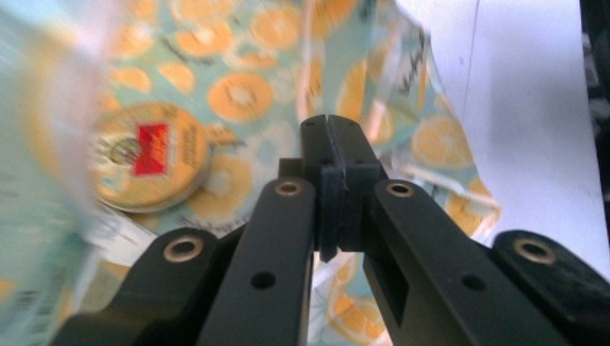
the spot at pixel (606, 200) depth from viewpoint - 23.7 cm
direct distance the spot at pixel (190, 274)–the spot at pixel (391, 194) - 5.0 cm
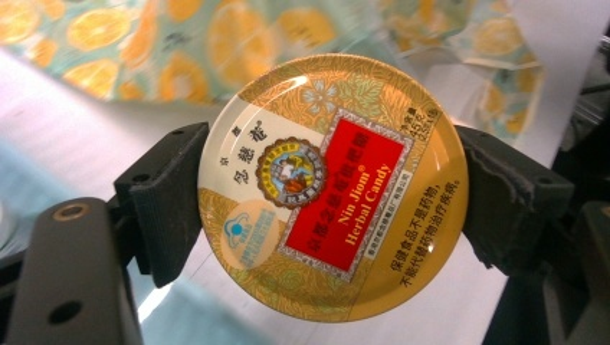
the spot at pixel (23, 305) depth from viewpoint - 4.2 cm
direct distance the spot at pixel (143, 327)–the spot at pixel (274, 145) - 19.8 cm
